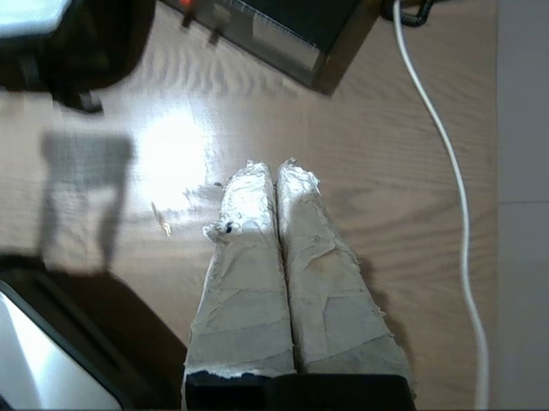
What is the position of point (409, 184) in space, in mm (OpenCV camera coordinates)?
(200, -32, 640)

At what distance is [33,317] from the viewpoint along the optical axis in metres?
0.343

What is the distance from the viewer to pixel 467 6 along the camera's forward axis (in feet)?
2.115

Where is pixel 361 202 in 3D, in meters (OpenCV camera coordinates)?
(0.128, -0.005, 0.635)

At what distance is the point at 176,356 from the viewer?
0.625 m

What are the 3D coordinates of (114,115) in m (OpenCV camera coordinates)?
(-0.242, -0.137, 0.607)

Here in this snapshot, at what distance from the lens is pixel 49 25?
44.9 centimetres

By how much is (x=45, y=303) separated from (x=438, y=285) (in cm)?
54.0

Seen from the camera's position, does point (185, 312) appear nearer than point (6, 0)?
No

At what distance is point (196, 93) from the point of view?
2.019ft

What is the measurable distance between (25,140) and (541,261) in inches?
29.03

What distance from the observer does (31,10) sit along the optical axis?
0.454m

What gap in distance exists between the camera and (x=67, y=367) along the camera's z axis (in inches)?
13.76

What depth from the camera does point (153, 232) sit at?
2.016ft

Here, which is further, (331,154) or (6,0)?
(331,154)

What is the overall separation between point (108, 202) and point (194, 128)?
0.563 feet

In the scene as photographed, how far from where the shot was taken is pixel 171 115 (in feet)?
2.012

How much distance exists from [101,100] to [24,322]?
0.374 m

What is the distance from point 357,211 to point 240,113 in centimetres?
22.9

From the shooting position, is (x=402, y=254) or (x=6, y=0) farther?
(x=402, y=254)

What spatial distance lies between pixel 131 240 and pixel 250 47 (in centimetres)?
33.3
